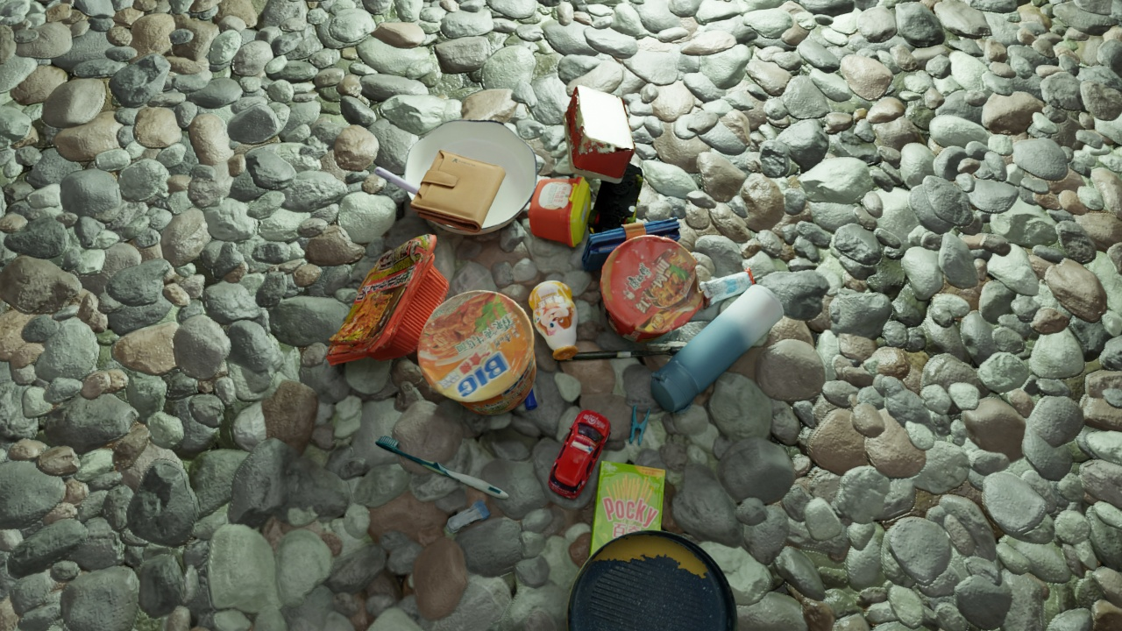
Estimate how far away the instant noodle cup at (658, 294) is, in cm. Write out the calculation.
Edges: (646, 234), (646, 341)
Real size ≈ 14.8 cm
Size in pixels = 341 − 234 = 107 px
Focal length ≈ 800 px
Depth = focal length × real size ÷ size in pixels = 800 × 14.8 ÷ 107 = 110.7 cm
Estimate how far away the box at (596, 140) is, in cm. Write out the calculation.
Edges: (599, 91), (599, 179)
Real size ≈ 13.5 cm
Size in pixels = 179 − 91 = 88 px
Depth = focal length × real size ÷ size in pixels = 800 × 13.5 ÷ 88 = 122.7 cm
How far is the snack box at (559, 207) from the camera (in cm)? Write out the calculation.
Edges: (570, 177), (571, 247)
Real size ≈ 10.5 cm
Size in pixels = √((571 − 570)² + (247 − 177)²) = 70 px
Depth = focal length × real size ÷ size in pixels = 800 × 10.5 ÷ 70 = 120.0 cm
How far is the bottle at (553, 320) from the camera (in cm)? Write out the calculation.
Edges: (546, 280), (564, 360)
Real size ≈ 11.3 cm
Size in pixels = √((564 − 546)² + (360 − 280)²) = 82 px
Depth = focal length × real size ÷ size in pixels = 800 × 11.3 ÷ 82 = 110.2 cm
